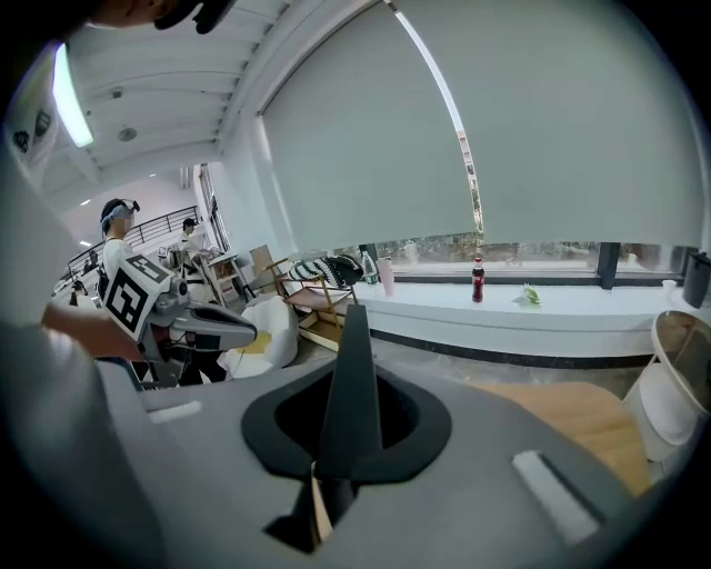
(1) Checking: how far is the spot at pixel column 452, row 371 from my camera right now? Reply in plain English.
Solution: The estimated depth of the spot at pixel column 452, row 371 from the camera is 85.9 centimetres.
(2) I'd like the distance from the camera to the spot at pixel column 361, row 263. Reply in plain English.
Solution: The distance from the camera to the spot at pixel column 361, row 263 is 120.6 centimetres.
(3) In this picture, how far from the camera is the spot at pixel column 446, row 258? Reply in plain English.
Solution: Looking through the camera, the spot at pixel column 446, row 258 is about 110.9 centimetres away.
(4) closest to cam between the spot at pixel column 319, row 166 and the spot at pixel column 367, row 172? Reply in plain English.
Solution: Out of the spot at pixel column 319, row 166 and the spot at pixel column 367, row 172, closest to the camera is the spot at pixel column 367, row 172.
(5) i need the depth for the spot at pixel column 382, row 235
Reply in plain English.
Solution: The spot at pixel column 382, row 235 appears at a camera distance of 115.8 centimetres.
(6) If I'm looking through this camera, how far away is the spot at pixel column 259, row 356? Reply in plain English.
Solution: The spot at pixel column 259, row 356 sits 125.3 centimetres from the camera.
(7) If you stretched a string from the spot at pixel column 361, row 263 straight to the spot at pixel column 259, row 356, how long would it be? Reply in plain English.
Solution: In the real scene, the spot at pixel column 361, row 263 and the spot at pixel column 259, row 356 are separated by 116.6 centimetres, point to point.
